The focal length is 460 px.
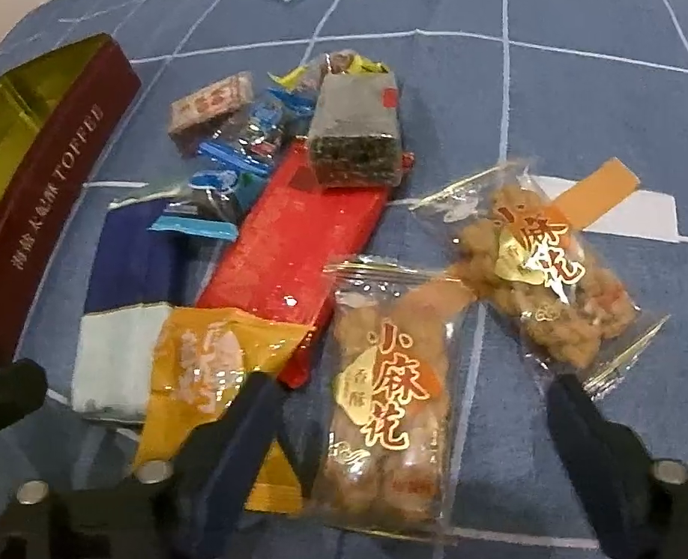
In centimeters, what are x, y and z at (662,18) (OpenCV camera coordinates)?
(21.6, -18.3, 22.5)

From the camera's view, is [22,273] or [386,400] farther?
[22,273]

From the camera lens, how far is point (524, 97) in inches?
8.39

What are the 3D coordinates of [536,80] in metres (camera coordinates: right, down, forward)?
(0.102, -0.108, 0.217)

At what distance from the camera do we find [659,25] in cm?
22.2

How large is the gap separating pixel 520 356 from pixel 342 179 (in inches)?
3.96

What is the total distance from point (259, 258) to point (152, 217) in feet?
0.22

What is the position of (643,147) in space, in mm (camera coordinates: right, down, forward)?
(144, -63, 182)

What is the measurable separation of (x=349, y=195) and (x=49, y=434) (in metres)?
0.19

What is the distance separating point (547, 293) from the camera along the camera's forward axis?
14.8 centimetres

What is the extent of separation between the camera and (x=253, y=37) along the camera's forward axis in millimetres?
299

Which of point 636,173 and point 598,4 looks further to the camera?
point 598,4

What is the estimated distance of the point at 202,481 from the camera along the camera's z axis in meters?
0.07

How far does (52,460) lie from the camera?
18.0 centimetres

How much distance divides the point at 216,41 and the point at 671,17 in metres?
0.34

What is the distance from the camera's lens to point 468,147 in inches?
8.08

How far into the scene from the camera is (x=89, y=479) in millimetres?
171

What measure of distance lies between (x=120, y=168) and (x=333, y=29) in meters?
0.17

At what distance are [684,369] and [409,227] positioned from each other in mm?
127

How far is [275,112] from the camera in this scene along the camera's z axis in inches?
8.63

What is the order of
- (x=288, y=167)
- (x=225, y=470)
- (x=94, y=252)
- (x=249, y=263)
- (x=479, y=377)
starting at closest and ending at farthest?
1. (x=225, y=470)
2. (x=479, y=377)
3. (x=249, y=263)
4. (x=288, y=167)
5. (x=94, y=252)

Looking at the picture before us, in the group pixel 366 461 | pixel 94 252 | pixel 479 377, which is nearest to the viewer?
pixel 366 461

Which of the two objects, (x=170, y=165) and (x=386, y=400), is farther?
(x=170, y=165)
